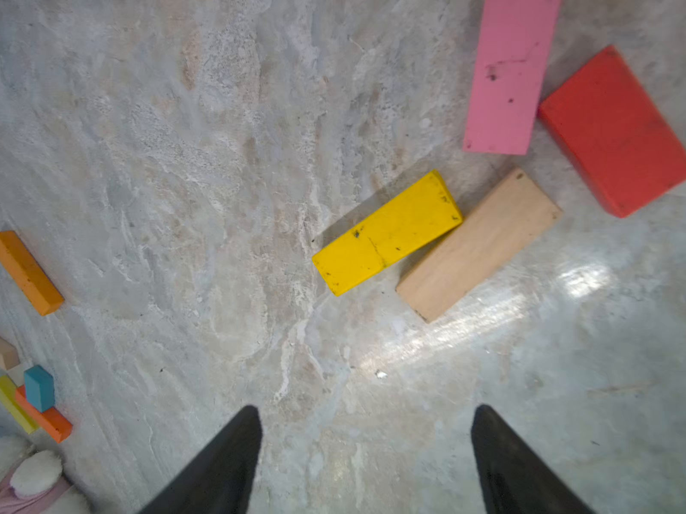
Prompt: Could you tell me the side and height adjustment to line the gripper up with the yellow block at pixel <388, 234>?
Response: 0.9 cm to the right, 2.4 cm up.

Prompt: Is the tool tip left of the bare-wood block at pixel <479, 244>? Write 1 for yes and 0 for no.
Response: 1

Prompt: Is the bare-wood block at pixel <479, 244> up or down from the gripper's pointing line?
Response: Up.

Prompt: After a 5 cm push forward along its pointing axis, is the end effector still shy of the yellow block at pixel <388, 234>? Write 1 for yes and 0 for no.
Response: 1

